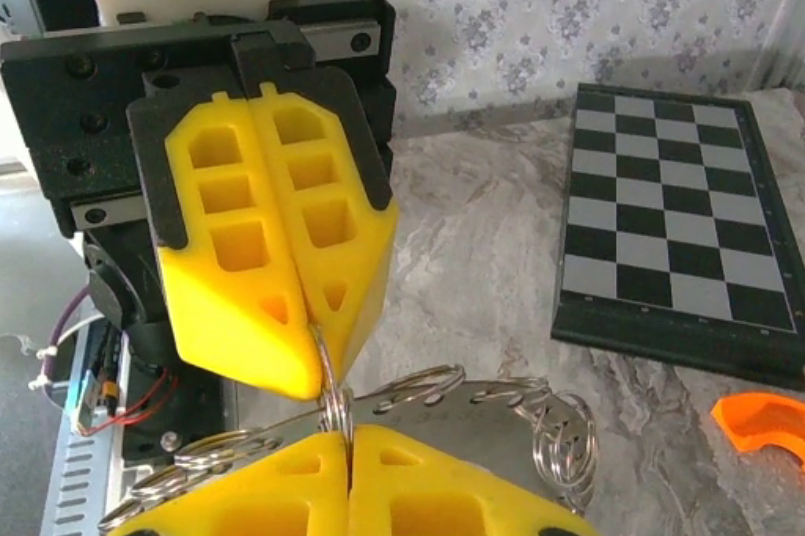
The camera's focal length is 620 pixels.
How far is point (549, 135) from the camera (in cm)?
70.4
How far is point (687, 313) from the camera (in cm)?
44.6
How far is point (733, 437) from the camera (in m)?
0.408
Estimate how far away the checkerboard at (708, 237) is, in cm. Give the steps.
Physical size ≈ 18.1 cm
Opposite edges: (565, 224), (795, 246)
Size in pixels = sqrt((795 - 565)^2 + (246 - 224)^2) = 231 px
Depth = focal length * physical size / size in pixels = 620 * 18.1 / 231 = 48.6 cm
